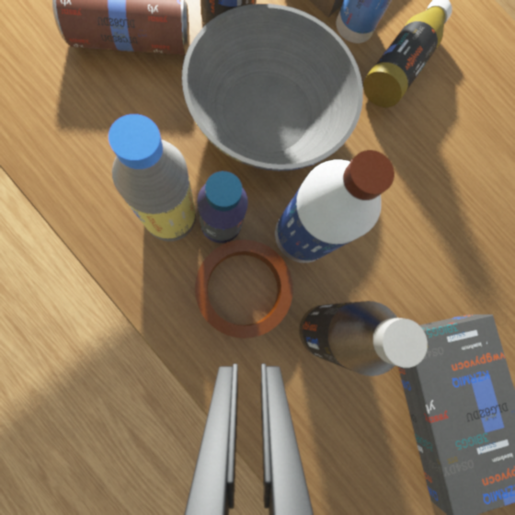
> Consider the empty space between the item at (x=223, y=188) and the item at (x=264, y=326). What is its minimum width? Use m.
0.005
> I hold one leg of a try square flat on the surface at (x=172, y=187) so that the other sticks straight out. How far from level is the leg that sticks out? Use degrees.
24
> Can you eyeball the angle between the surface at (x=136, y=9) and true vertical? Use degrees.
74
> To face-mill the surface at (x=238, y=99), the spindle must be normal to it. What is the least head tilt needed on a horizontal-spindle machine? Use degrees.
90
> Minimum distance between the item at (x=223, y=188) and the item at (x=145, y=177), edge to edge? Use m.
0.005
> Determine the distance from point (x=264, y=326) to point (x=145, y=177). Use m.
0.186
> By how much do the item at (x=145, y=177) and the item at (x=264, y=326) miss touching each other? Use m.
0.035
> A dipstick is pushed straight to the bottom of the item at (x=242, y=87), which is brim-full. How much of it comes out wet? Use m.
0.053
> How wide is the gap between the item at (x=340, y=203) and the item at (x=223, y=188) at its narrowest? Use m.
0.038
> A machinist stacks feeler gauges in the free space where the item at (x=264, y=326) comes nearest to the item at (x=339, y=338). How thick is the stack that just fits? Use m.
0.022
